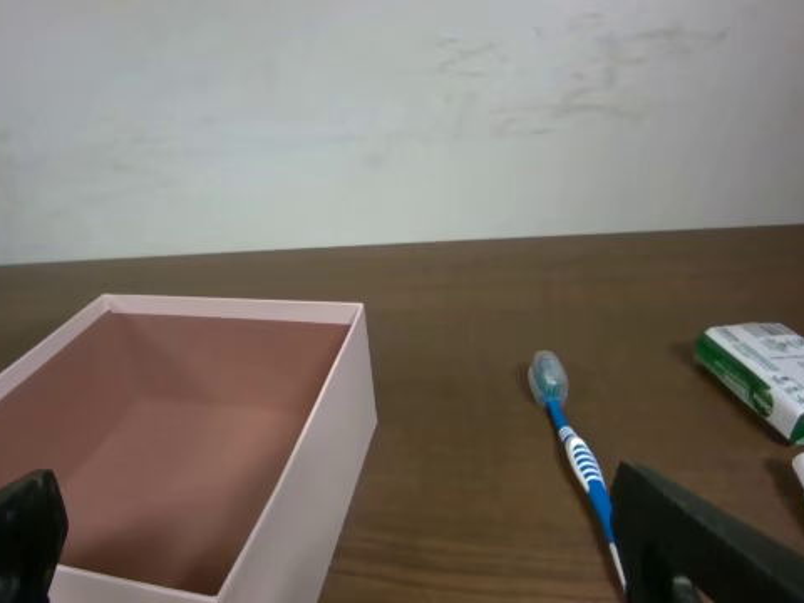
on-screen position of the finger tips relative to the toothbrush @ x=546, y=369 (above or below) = below
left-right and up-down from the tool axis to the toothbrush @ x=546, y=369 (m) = right 0.146, down 0.120
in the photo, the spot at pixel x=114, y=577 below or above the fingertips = below
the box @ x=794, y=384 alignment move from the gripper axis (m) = right 0.267, down 0.100
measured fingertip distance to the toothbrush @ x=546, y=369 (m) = 0.303
